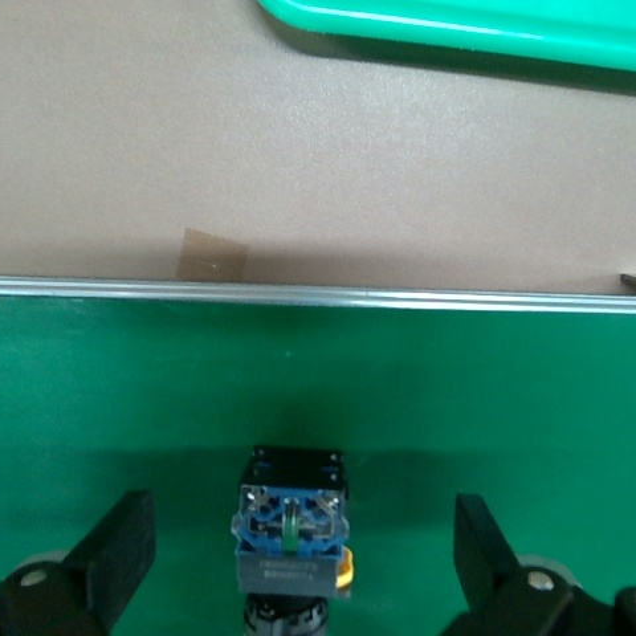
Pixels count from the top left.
> To bring the belt at <512, 399> into the middle of the view after focusing on the button at <290, 530>, should I tell the operator to pan right or left?
[a] left
[b] right
b
> Would shifting the button at <290, 530> a little to the left in the picture bring it closer to the belt at <512, 399> there?
[a] yes
[b] no
b
> Picture a shutter sliding down over the image from the top. Which gets covered first: the button at <290, 530> or the belt at <512, 399>?
[a] the belt
[b] the button
a
